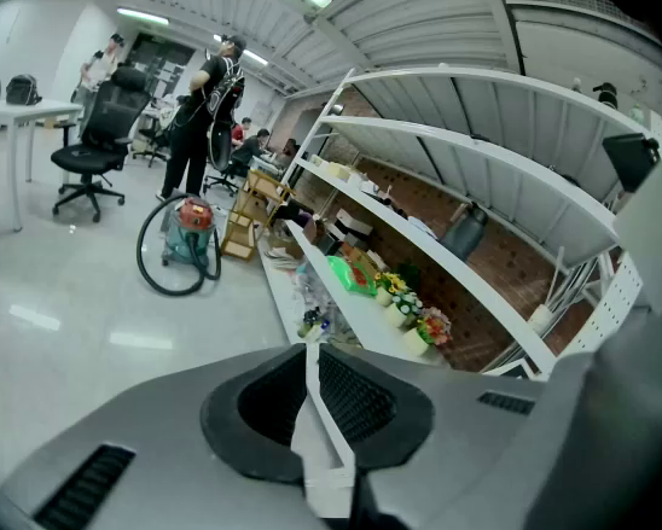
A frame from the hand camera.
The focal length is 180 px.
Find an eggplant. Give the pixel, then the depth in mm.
I can't answer that: there isn't an eggplant in the photo.
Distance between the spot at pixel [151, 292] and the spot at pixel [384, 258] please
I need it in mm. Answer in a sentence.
The distance of the spot at pixel [151, 292] from the spot at pixel [384, 258] is about 1661 millimetres.
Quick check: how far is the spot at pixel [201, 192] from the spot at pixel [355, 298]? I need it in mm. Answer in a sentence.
The spot at pixel [201, 192] and the spot at pixel [355, 298] are 2594 millimetres apart.
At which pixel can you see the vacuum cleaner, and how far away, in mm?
[192, 231], 978 millimetres
